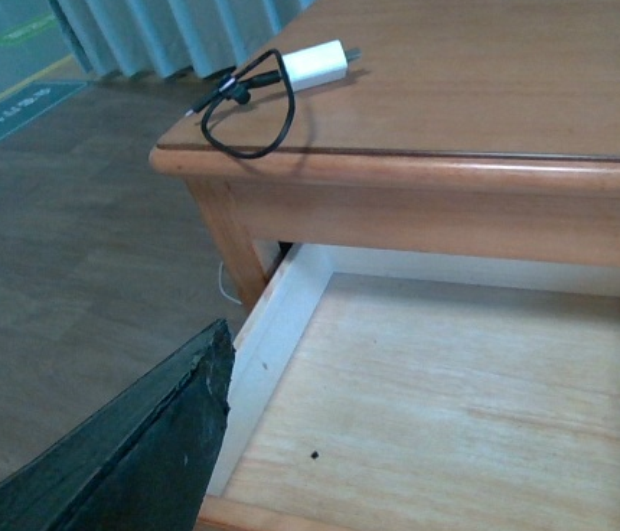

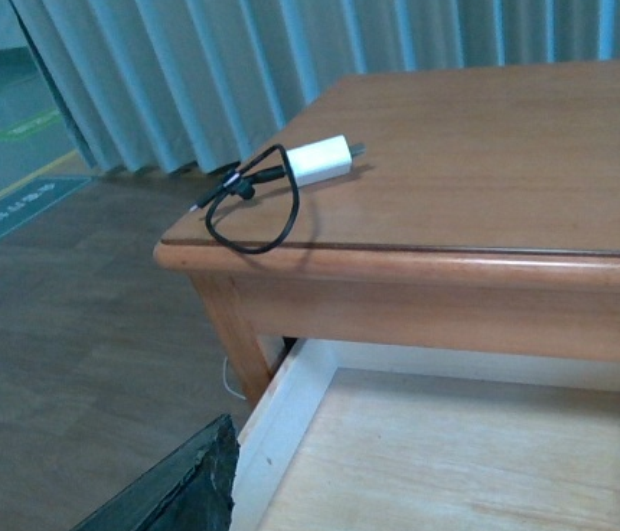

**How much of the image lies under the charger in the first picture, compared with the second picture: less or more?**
more

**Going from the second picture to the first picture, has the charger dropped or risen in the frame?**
risen

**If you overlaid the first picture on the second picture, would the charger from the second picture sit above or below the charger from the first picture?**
below

